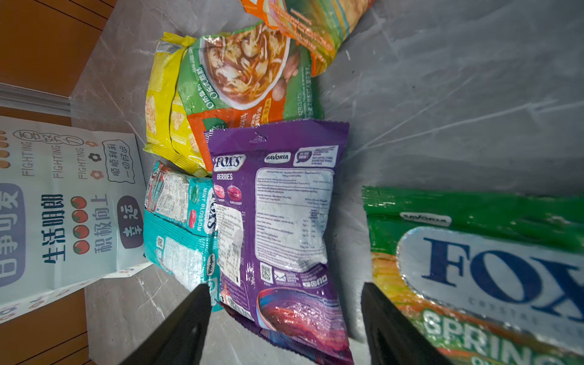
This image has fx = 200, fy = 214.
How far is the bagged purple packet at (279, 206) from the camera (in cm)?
14.9
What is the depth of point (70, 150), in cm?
26.0
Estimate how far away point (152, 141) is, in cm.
27.1
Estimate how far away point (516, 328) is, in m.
0.09
